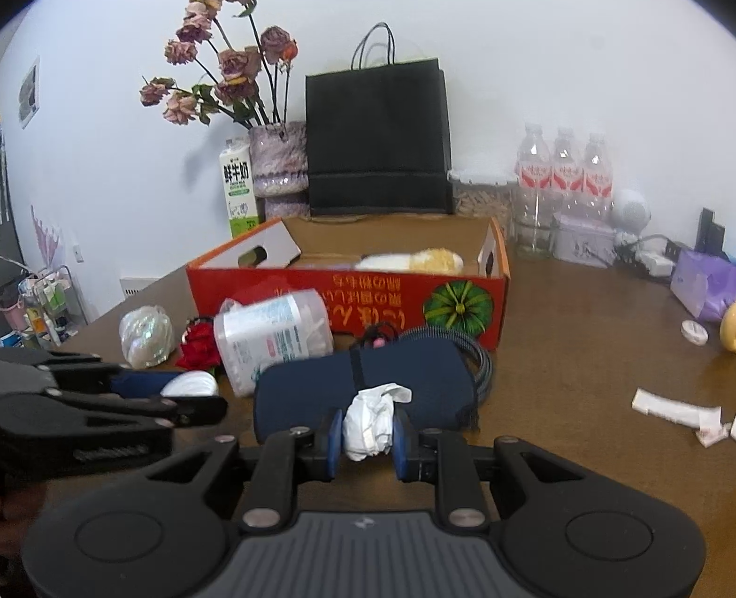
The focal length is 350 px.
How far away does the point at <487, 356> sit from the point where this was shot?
261 mm
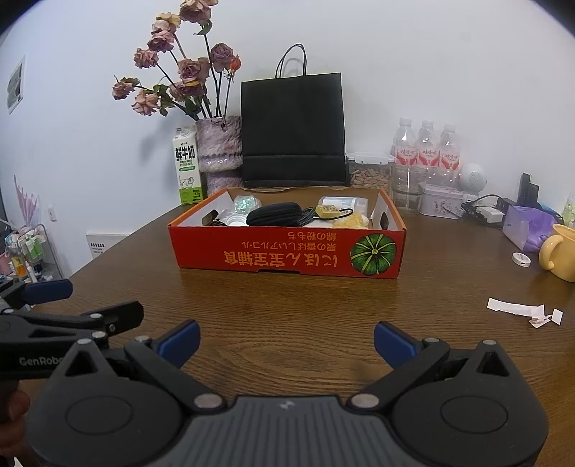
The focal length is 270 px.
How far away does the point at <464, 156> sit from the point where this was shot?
589 mm
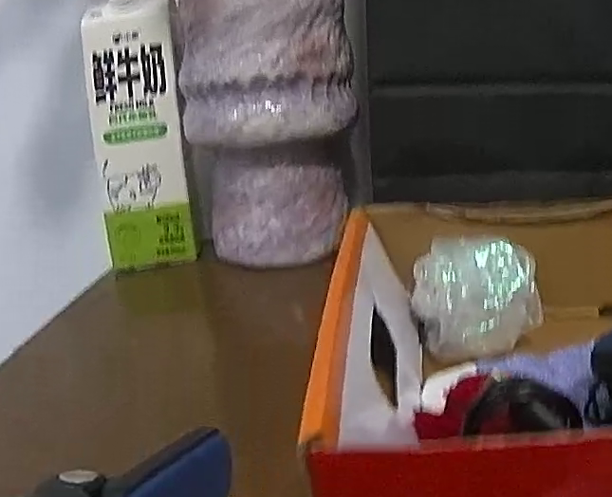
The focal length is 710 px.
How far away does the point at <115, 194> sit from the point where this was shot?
560 mm
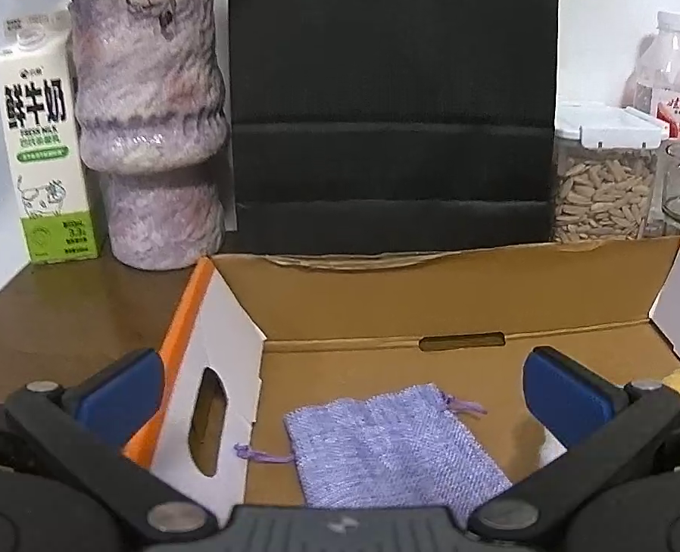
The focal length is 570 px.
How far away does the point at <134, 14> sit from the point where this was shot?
375 mm
